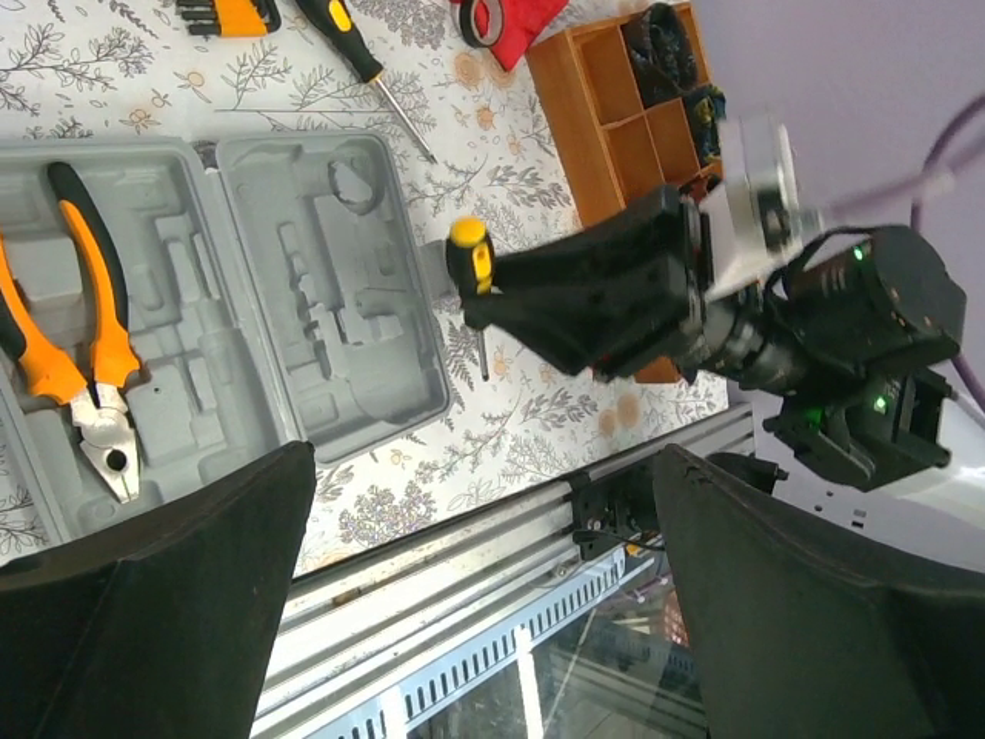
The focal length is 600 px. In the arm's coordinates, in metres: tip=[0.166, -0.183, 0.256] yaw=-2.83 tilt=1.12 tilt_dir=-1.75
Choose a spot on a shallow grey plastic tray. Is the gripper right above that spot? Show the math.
Shallow grey plastic tray: at (282, 324)
Where the gripper would land: (183, 424)
Offset right in the picture: about 0.058 m
Offset up in the picture: about 0.060 m
Picture right, in the arm's axes = (cos(yaw), sin(yaw)) = (cos(-2.83), sin(-2.83)) = (-0.952, -0.307)
Picture up, in the arm's axes = (-sin(yaw), cos(yaw)) = (0.307, -0.952)
Move = offset right * picture right + offset up * picture up = 0.058 * (-0.952, -0.307) + 0.060 * (0.307, -0.952) = (-0.037, -0.075) m
Goal = tip + move = (0.166, -0.183) + (-0.037, -0.075) = (0.129, -0.258) m
Distance to move = sqrt((-0.037)^2 + (-0.075)^2) = 0.084 m
Lined up (within 0.02 m)? 0.084 >= 0.02, so no
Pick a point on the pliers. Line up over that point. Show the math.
Pliers: at (53, 376)
Where the gripper would land: (183, 424)
Offset right in the picture: about -0.058 m
Offset up in the picture: about 0.024 m
Picture right, in the arm's axes = (cos(yaw), sin(yaw)) = (cos(-2.83), sin(-2.83)) = (-0.952, -0.307)
Picture up, in the arm's axes = (-sin(yaw), cos(yaw)) = (0.307, -0.952)
Move = offset right * picture right + offset up * picture up = -0.058 * (-0.952, -0.307) + 0.024 * (0.307, -0.952) = (0.063, -0.005) m
Goal = tip + move = (0.166, -0.183) + (0.063, -0.005) = (0.229, -0.188) m
Distance to move = sqrt(0.063^2 + (-0.005)^2) = 0.063 m
Lined up already (within 0.02 m)? 0.063 >= 0.02, so no
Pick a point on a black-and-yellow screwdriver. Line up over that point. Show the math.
Black-and-yellow screwdriver: at (336, 30)
Where the gripper would land: (183, 424)
Offset right in the picture: about 0.084 m
Offset up in the picture: about 0.250 m
Picture right, in the arm's axes = (cos(yaw), sin(yaw)) = (cos(-2.83), sin(-2.83)) = (-0.952, -0.307)
Picture up, in the arm's axes = (-sin(yaw), cos(yaw)) = (0.307, -0.952)
Move = offset right * picture right + offset up * picture up = 0.084 * (-0.952, -0.307) + 0.250 * (0.307, -0.952) = (-0.003, -0.264) m
Goal = tip + move = (0.166, -0.183) + (-0.003, -0.264) = (0.163, -0.447) m
Distance to move = sqrt((-0.003)^2 + (-0.264)^2) = 0.264 m
Lined up already (within 0.02 m)? 0.264 >= 0.02, so no
